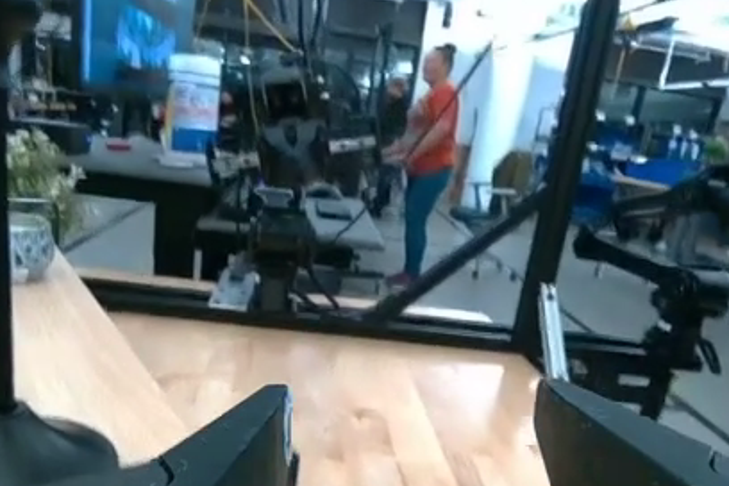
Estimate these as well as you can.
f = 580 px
**To point the jaws dead-on at the black candle holder near (15,449), how much should they move horizontally and vertically in the tool frame in millimetres?**
It needs 113 mm to the left and 46 mm down.

**gripper pushed 120 mm where it points... still short of the black candle holder near (15,449)?**
No

